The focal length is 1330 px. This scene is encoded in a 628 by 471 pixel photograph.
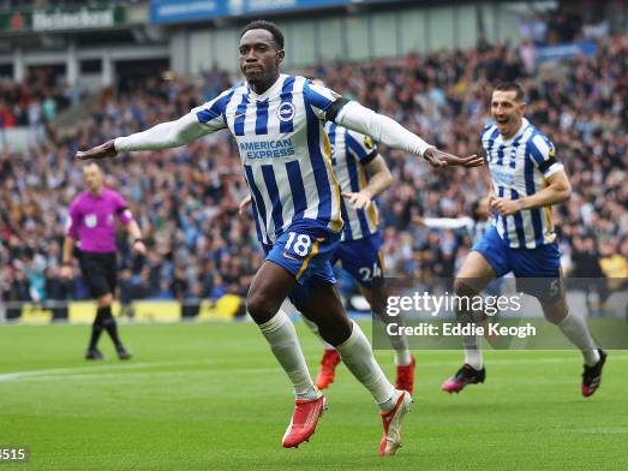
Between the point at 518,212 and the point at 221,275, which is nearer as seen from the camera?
the point at 518,212

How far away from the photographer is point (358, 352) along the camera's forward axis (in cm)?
827

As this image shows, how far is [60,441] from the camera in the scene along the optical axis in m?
8.79

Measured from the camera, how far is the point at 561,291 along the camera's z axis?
11497 mm

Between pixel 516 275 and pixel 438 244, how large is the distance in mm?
16686

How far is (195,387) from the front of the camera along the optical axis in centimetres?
1285

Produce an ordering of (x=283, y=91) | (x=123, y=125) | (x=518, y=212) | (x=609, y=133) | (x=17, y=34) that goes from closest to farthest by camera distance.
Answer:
(x=283, y=91) → (x=518, y=212) → (x=609, y=133) → (x=123, y=125) → (x=17, y=34)

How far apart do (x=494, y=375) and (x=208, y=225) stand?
2108 centimetres

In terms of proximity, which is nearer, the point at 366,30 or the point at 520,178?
the point at 520,178

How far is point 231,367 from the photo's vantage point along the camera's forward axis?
15.6 metres

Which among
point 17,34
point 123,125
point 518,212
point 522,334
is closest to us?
point 518,212

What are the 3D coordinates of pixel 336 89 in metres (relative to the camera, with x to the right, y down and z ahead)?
(0.68, -4.38, 39.82)

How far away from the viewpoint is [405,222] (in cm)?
3061

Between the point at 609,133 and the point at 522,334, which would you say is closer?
the point at 522,334

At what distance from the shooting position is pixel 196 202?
35.8 meters

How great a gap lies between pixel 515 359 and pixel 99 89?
132ft

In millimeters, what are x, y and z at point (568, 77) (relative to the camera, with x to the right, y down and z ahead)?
(6711, -4163, 35009)

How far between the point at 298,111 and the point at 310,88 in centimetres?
17

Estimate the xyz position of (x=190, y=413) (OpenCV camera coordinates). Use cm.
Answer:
(-98, 141, 1049)

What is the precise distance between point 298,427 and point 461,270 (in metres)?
3.88

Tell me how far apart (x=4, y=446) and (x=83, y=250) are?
8.90 meters

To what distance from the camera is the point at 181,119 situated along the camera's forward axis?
28.3 feet

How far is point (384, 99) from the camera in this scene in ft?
122
